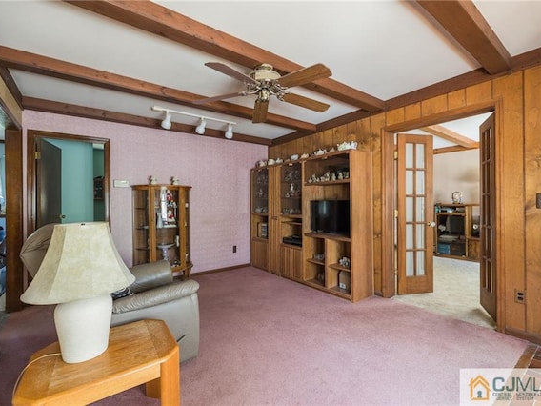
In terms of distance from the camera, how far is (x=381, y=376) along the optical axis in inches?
71.7

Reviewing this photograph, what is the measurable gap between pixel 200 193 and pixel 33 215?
2.09 m

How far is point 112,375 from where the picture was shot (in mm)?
1199

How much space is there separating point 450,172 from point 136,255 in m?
6.67

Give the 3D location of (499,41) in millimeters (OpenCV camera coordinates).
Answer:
(1763, -1241, 2010)

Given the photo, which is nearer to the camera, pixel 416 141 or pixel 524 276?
pixel 524 276

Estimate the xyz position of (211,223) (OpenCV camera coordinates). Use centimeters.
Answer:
(-100, 35, 460)

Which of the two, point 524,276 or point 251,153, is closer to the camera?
point 524,276

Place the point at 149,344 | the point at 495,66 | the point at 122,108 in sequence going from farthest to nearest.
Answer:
the point at 122,108
the point at 495,66
the point at 149,344

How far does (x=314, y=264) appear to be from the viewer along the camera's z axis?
3993 mm

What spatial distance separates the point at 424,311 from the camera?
9.52ft

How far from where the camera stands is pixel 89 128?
360cm

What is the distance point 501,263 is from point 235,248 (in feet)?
12.1

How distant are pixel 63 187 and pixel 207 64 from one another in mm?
4014

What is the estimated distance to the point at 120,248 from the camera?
380 centimetres

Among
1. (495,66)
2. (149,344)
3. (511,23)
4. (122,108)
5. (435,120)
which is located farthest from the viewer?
(122,108)

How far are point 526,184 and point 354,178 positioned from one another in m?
1.54

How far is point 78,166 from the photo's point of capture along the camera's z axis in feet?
14.9

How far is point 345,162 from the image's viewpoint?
347 cm

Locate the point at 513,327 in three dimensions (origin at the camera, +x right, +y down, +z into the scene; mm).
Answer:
(2168, 1107, 2322)

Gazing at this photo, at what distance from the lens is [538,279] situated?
2193 millimetres

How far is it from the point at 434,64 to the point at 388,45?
64cm

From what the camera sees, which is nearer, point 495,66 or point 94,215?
point 495,66
